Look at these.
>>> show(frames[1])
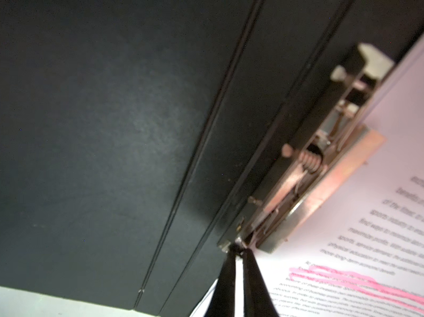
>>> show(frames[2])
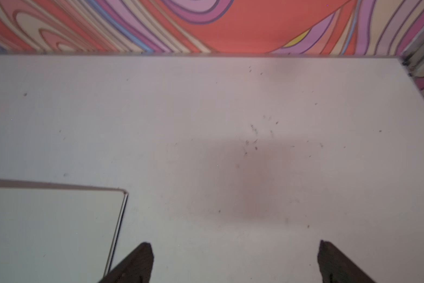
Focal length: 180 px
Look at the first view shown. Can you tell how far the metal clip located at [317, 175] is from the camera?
6.6 cm.
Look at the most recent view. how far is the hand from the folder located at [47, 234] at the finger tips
23.8 cm.
